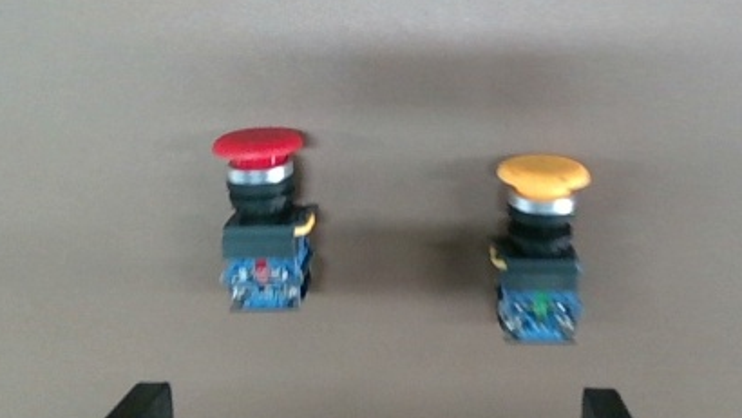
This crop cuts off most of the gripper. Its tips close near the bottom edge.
Along the gripper frame's vertical axis, how far is the red-capped button from where the gripper points?
Options: down by 0.045 meters | up by 0.045 meters
=> up by 0.045 meters
Which way is the red-capped button from the fingertips, left or right, and how far?
Options: right by 0.063 meters | left by 0.063 meters
=> left by 0.063 meters
What's the remaining forward stroke to the red-capped button?
Options: 0.469 meters | 0.258 meters | 0.142 meters | 0.854 meters
=> 0.142 meters
